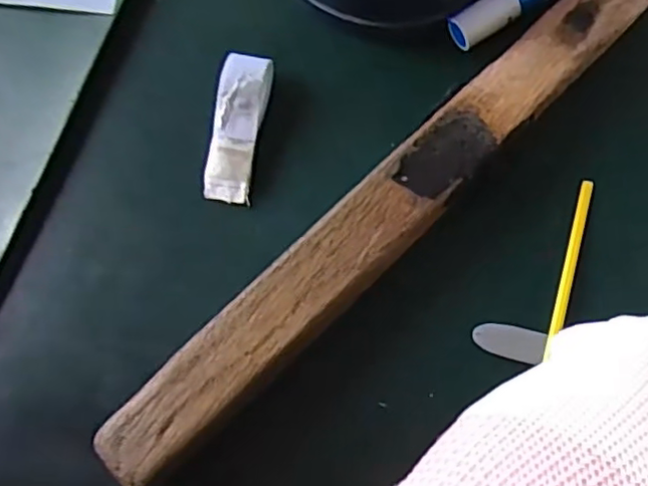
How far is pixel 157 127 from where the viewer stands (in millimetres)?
274

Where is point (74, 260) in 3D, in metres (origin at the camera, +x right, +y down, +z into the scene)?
(-0.090, 0.007, 0.270)

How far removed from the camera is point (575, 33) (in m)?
0.242

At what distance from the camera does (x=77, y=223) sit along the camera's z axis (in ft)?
0.898

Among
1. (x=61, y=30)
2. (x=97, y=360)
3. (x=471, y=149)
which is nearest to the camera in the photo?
(x=471, y=149)

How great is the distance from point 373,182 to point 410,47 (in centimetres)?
7.1

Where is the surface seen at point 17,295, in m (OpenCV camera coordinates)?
(-0.111, 0.021, 0.273)

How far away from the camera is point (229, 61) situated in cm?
27.1

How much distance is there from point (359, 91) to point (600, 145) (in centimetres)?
10.5

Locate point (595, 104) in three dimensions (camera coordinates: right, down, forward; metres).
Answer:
(0.115, -0.060, 0.252)

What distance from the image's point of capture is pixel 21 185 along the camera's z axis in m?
0.282

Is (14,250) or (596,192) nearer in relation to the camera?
(596,192)

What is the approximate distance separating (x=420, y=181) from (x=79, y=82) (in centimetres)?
14.4

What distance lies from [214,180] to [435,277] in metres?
0.096

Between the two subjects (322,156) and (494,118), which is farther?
(322,156)

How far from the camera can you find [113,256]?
0.268m

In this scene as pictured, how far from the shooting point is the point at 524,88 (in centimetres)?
23.9

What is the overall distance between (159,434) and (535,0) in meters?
0.223

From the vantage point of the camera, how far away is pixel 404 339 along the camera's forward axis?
0.249 m

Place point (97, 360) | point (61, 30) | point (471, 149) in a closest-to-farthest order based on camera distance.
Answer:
point (471, 149)
point (97, 360)
point (61, 30)

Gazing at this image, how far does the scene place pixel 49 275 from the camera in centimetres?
27.2

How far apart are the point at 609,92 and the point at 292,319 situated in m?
0.162

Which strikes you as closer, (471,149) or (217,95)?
(471,149)
